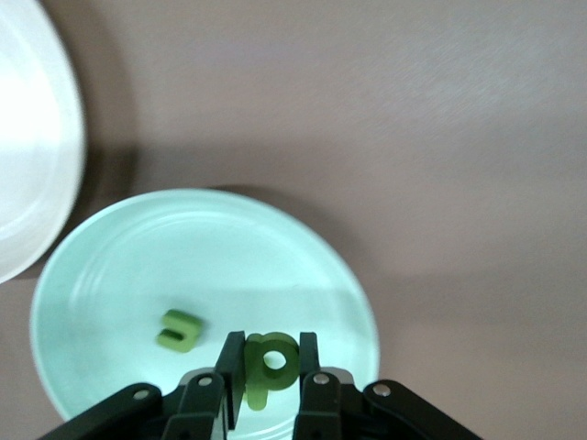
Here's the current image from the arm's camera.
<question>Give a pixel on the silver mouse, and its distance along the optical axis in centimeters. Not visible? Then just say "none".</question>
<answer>none</answer>
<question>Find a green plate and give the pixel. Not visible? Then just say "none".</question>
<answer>(110, 257)</answer>
